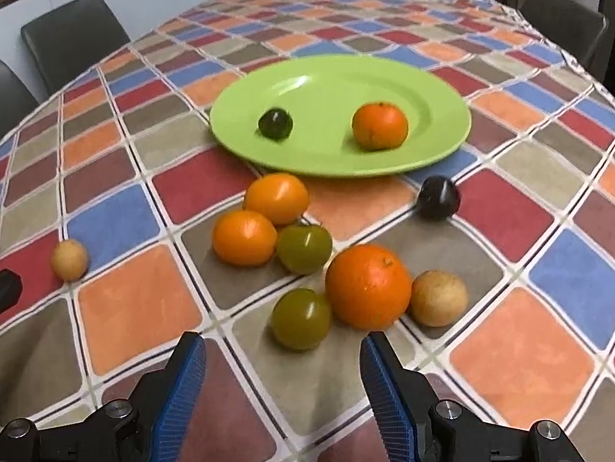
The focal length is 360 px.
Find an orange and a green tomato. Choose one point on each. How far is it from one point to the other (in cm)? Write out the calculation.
Orange: at (367, 281), depth ≈ 14.8 cm
Green tomato: at (301, 318), depth ≈ 15.1 cm
Gap across the image ≈ 3.1 cm
Depth gap = 15.1 - 14.8 = 0.3 cm
Total distance = √(gap across the image² + depth gap²) = √(3.1² + 0.3²) = 3.1 cm
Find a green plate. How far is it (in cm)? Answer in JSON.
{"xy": [321, 92], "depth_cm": 32.6}
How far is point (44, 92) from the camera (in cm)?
89.6
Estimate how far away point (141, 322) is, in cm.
18.1
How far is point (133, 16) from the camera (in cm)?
120.5
